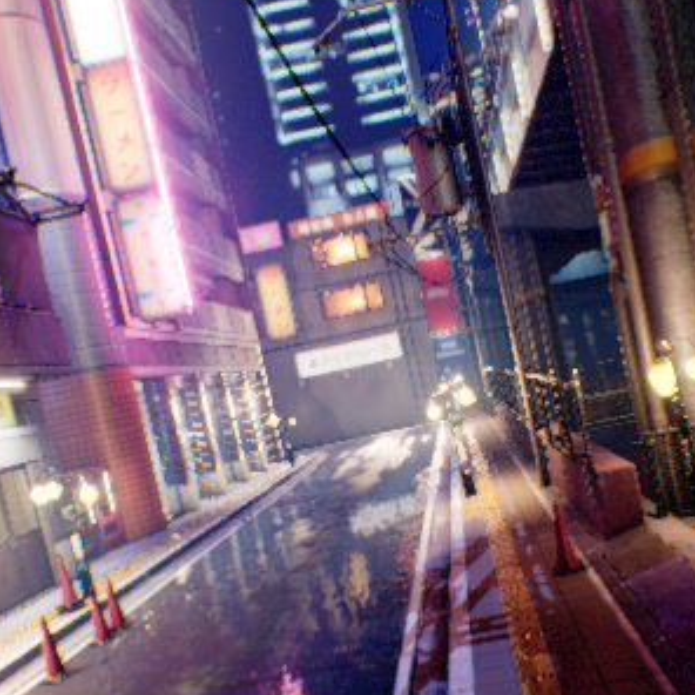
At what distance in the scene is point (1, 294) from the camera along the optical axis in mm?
16351

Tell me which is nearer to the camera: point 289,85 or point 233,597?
point 233,597

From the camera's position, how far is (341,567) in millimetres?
12444

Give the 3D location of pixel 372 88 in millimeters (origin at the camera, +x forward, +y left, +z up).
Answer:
(73002, -2729, 23756)

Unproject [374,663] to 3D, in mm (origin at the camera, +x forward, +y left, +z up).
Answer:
(7759, -312, -3412)

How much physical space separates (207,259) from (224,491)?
30.2 ft

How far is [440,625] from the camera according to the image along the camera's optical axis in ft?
27.5

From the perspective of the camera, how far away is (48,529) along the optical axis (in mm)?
15459

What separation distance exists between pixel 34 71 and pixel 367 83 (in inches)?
2218

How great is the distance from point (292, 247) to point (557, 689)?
133ft

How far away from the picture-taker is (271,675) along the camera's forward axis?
26.7ft

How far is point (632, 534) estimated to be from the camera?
900 cm

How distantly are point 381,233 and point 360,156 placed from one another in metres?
31.2

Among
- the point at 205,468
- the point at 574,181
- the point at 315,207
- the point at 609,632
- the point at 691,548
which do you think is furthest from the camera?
the point at 315,207

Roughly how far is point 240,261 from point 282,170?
41.3 m

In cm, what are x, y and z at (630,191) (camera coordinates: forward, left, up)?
(1074, -410, 219)

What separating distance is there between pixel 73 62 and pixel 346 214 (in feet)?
77.9

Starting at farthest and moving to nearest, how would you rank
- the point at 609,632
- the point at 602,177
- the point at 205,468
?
the point at 205,468
the point at 602,177
the point at 609,632

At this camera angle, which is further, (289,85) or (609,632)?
(289,85)

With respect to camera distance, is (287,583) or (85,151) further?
(85,151)

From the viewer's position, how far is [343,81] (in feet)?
241

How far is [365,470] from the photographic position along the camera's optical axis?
84.0 feet

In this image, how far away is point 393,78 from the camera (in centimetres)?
7273
